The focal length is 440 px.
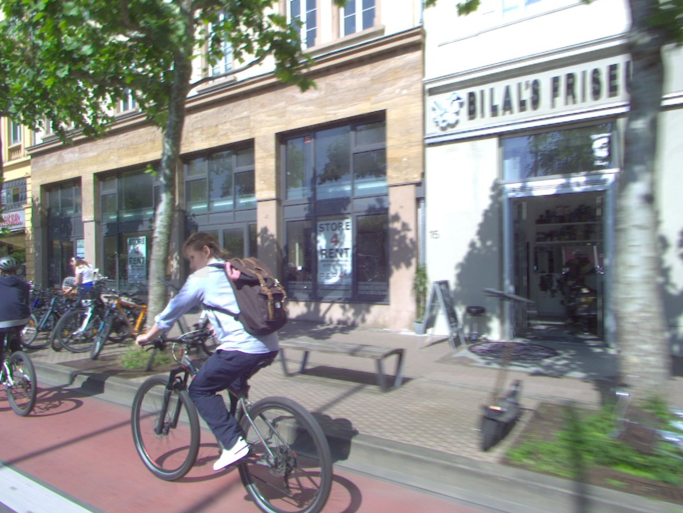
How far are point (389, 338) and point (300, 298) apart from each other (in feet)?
21.1

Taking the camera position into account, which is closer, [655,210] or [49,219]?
[655,210]

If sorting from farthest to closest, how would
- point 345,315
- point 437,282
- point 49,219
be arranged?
point 49,219, point 345,315, point 437,282

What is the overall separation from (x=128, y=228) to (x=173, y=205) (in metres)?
9.33

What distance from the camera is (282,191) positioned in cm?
1146

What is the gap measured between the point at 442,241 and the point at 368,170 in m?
8.40

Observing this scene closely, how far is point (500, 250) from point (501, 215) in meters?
0.66

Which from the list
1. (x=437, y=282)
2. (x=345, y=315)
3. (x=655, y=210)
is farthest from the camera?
(x=345, y=315)

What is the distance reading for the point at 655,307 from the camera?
3350 mm

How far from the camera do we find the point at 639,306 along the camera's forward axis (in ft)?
11.2

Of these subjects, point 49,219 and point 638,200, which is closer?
point 638,200

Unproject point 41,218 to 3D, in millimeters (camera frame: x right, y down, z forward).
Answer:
(-12014, -1453, 17883)

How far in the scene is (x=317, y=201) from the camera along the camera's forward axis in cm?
1086

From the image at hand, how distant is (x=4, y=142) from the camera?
1082 cm

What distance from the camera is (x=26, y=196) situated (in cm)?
2281

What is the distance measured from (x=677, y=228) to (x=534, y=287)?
5.72 metres

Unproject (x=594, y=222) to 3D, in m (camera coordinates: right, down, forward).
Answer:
(6.55, -0.84, 11.24)

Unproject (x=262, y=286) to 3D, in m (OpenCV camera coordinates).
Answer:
(-0.46, 0.17, 2.59)

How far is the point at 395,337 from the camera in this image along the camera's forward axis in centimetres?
882

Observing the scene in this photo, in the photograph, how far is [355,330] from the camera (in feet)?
31.7

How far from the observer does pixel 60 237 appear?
17.5 metres

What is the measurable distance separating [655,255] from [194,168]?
12906mm

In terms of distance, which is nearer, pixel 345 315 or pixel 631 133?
pixel 631 133
